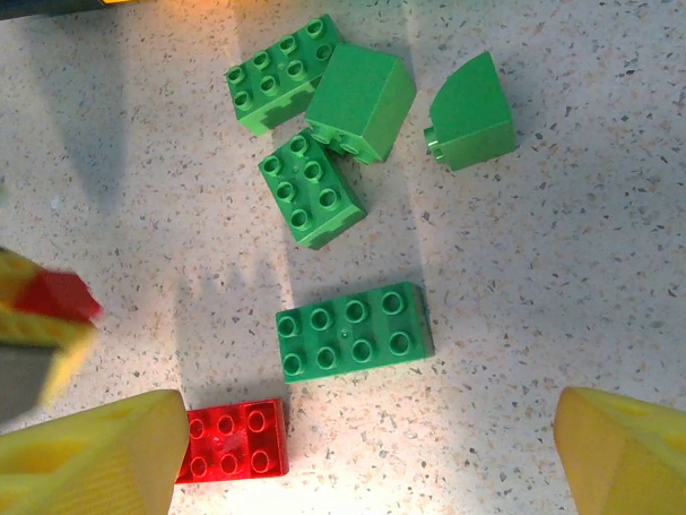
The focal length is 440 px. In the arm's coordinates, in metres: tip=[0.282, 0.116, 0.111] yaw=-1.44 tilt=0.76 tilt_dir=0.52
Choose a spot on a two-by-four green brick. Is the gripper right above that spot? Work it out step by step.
Two-by-four green brick: at (353, 329)
Going straight down, the gripper lands at: (451, 381)
Gap right in the image ~ -0.037 m
Gap up in the image ~ 0.021 m
Image right, in the arm's axes = (cos(yaw), sin(yaw)) = (cos(-1.44), sin(-1.44)) = (0.130, -0.991)
Image up, in the arm's axes = (-sin(yaw), cos(yaw)) = (0.991, 0.130)
Move = gap right * image right + gap up * image up = -0.037 * (0.130, -0.991) + 0.021 * (0.991, 0.130) = (0.016, 0.039) m
Goal = tip + move = (0.282, 0.116) + (0.016, 0.039) = (0.298, 0.155) m
Length of the move = sqrt(0.016**2 + 0.039**2) = 0.042 m
Lined up (within 0.02 m)? 0.042 >= 0.02, so no
